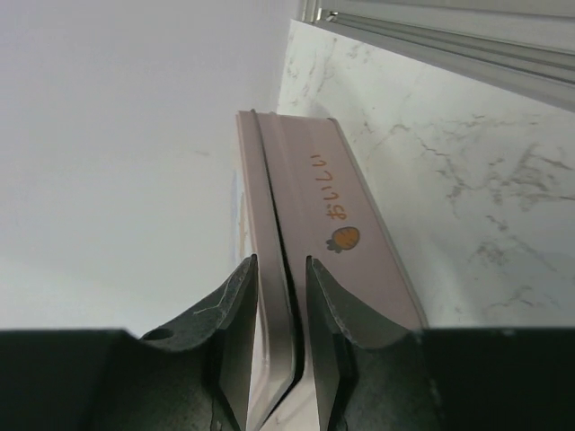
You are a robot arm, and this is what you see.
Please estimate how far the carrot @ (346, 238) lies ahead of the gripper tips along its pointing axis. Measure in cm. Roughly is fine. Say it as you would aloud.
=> three centimetres
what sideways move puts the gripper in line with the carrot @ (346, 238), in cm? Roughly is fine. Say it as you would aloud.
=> right three centimetres
